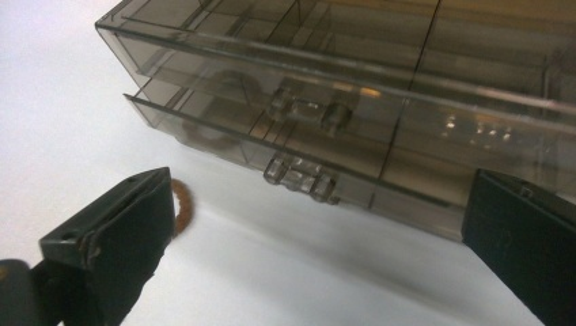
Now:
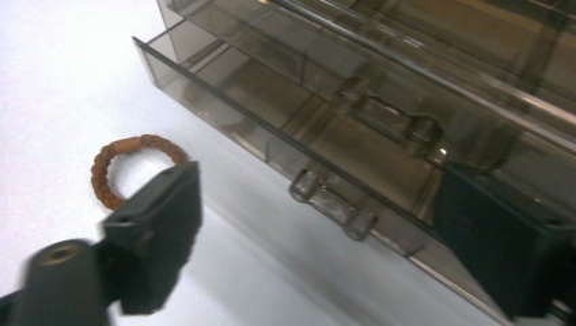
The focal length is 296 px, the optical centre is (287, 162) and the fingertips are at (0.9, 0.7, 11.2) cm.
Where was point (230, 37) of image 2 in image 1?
[190, 84]
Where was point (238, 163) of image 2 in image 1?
[229, 180]
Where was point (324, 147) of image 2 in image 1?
[293, 147]
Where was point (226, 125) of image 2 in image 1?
[209, 144]
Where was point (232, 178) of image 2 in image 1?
[227, 194]
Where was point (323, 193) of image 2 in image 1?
[291, 173]
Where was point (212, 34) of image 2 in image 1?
[176, 85]
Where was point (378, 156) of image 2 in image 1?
[340, 142]
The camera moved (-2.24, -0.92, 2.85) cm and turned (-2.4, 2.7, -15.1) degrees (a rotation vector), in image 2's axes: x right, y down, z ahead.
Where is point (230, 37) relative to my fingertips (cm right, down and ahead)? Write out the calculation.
In image 1: (190, 84)
Lens distortion: small
Corrected for the turn = (190, 84) rotated by (2.4, -2.7, 15.1) degrees = (199, 44)
Parallax in x = 199 - 230 = -31 px
Pixels from centre = 199 - 287 = -88 px
Depth = (focal length * move right - pixels from centre * move ahead) / parallax = (296 * (-2.24) - (-88) * 2.85) / (-31) = (-663.04 - (-250.8)) / (-31) = -412.24 / (-31) = 13.3 cm
Right of the camera = (x - centre x) * depth / focal length = (230 - 287) * 13.3 / 296 = -2.6 cm
Down from the camera = (y - centre y) * depth / focal length = (37 - 162) * 13.3 / 296 = -5.6 cm
Offset = (right, down, depth) - fingertips = (-2.6, -5.6, 13.3) - (0.9, 0.7, 11.2) = (-3.5, -6.3, 2.1) cm
Between the fingers? no
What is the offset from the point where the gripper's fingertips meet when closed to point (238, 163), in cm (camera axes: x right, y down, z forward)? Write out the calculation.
In image 1: (229, 180)
Lens distortion: small
Corrected for the turn = (229, 180) rotated by (2.4, -2.7, 15.1) degrees = (213, 150)
Parallax in x = 213 - 238 = -25 px
Pixels from centre = 213 - 287 = -74 px
Depth = (focal length * move right - pixels from centre * move ahead) / parallax = (296 * (-2.24) - (-74) * 2.85) / (-25) = (-663.04 - (-210.9)) / (-25) = -452.14 / (-25) = 18.1 cm
Right of the camera = (x - centre x) * depth / focal length = (238 - 287) * 18.1 / 296 = -3.0 cm
Down from the camera = (y - centre y) * depth / focal length = (163 - 162) * 18.1 / 296 = 0.1 cm
Offset = (right, down, depth) - fingertips = (-3.0, 0.1, 18.1) - (0.9, 0.7, 11.2) = (-3.9, -0.6, 6.9) cm
Between the fingers? no
